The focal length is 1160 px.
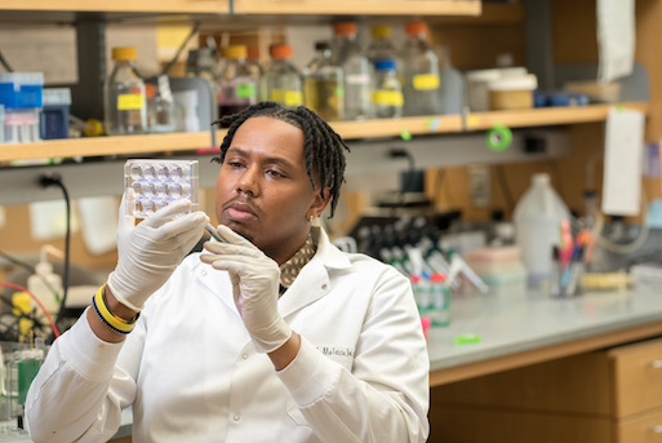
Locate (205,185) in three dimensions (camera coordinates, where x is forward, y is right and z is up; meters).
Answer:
(2.86, -0.31, 0.09)

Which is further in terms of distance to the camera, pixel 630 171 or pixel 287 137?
pixel 630 171

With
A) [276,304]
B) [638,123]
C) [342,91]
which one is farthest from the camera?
[638,123]

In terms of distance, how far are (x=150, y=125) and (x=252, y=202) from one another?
905 millimetres

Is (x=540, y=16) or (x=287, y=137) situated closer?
(x=287, y=137)

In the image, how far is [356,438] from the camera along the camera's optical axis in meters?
1.78

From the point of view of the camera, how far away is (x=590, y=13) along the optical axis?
4.03 metres

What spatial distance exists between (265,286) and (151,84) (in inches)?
44.5

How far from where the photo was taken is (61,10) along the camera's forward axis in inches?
95.3

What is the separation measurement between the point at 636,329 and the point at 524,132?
39.7 inches

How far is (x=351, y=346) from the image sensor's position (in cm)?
193

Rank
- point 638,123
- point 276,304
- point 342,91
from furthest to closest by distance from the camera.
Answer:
point 638,123 > point 342,91 > point 276,304

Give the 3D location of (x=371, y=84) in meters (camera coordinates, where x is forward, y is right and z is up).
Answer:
(3.16, 0.11, 0.37)

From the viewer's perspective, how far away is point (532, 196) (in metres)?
3.83

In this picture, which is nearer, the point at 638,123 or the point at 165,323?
the point at 165,323

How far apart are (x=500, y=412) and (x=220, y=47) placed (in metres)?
1.31

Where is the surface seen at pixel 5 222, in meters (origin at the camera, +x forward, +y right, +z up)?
(5.90, -1.66, -0.01)

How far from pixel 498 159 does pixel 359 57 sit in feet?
2.85

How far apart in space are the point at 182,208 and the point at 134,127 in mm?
952

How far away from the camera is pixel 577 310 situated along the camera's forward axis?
322cm

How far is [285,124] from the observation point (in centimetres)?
195

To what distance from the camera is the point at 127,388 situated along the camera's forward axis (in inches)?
77.2

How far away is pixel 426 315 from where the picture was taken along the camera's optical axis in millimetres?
3057
